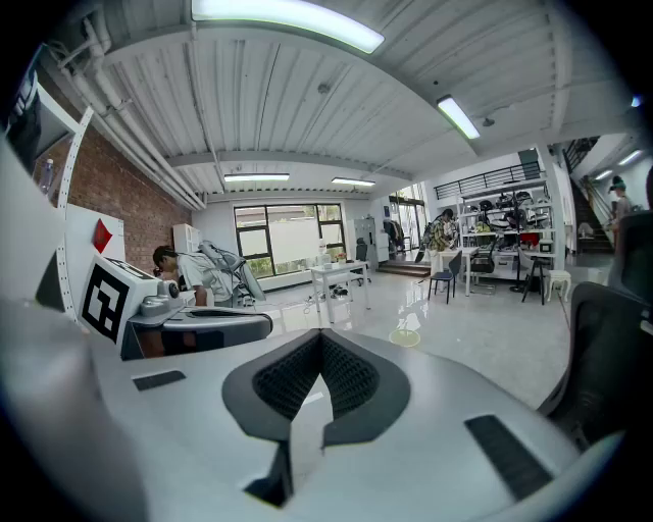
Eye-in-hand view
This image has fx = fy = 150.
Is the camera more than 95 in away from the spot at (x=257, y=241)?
yes
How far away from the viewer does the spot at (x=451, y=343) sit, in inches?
It's roughly 46.8 in from the lens.
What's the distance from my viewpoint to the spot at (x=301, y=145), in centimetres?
I'd say 228.8 cm.
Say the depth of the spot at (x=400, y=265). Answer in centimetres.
The camera is 467.0 cm from the spot at (x=400, y=265).
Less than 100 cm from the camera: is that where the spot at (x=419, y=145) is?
no
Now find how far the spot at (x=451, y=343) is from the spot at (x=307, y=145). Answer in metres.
They're about 3.446 m apart.
